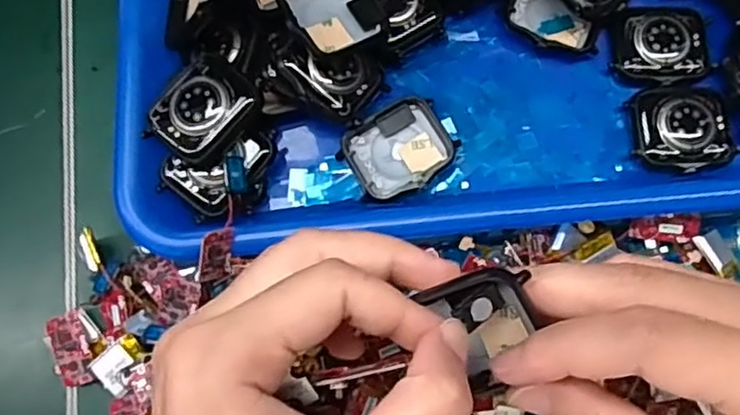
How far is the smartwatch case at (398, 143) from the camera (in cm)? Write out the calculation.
Opposite edges: (356, 178), (442, 124)
Physical size ~ 4.4 cm
Size in the image = sqrt((442 - 356)**2 + (178 - 124)**2) = 102 px
Focal length ~ 660 px
Distance = focal length * physical size / size in the image = 660 * 4.4 / 102 = 28.5 cm
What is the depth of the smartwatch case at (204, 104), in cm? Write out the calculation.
Opposite edges: (237, 70), (173, 151)
Physical size ~ 4.2 cm
Size in the image = sqrt((237 - 173)**2 + (151 - 70)**2) = 103 px
Distance = focal length * physical size / size in the image = 660 * 4.2 / 103 = 26.9 cm
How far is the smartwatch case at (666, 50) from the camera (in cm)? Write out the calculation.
Opposite edges: (610, 45), (706, 45)
Physical size ~ 4.4 cm
Size in the image = 706 - 610 = 96 px
Distance = focal length * physical size / size in the image = 660 * 4.4 / 96 = 30.3 cm
